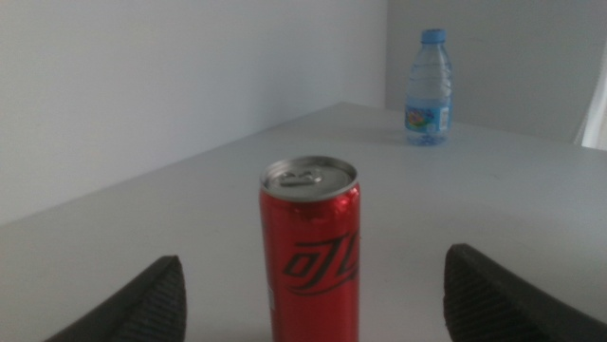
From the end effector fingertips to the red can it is 8.5 cm.
